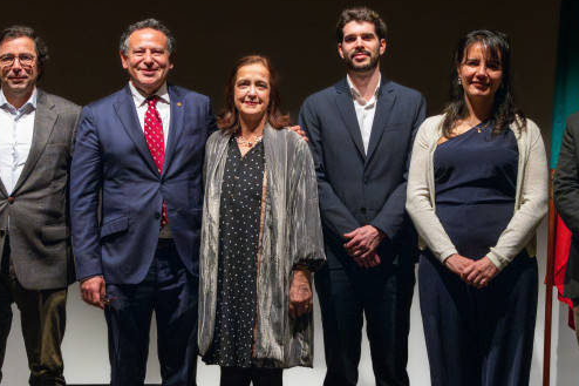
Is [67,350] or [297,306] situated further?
[67,350]

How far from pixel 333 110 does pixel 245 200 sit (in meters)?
0.52

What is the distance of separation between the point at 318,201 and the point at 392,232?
283 mm

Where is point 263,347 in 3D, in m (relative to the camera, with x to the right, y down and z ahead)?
(-0.09, 0.50, 3.84)

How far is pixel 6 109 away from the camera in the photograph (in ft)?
13.7

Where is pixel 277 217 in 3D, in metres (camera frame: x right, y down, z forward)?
(-0.04, 0.08, 3.93)

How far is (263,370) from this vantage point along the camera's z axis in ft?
13.0

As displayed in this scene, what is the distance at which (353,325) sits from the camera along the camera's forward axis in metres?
4.12

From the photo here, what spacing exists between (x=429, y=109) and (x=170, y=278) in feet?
7.12

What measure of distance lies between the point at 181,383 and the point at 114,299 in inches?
14.9

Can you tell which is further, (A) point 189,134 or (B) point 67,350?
(B) point 67,350

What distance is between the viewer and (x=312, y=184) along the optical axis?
13.1 ft

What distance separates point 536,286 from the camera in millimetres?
3935

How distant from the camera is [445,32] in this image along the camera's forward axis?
19.5 feet

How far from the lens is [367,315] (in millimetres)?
4165

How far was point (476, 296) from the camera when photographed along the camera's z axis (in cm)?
396

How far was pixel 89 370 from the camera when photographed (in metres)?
5.82

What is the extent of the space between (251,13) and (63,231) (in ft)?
7.17

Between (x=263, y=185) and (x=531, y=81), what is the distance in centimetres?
243

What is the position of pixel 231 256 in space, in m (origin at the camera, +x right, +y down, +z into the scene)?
(-0.20, 0.21, 3.95)
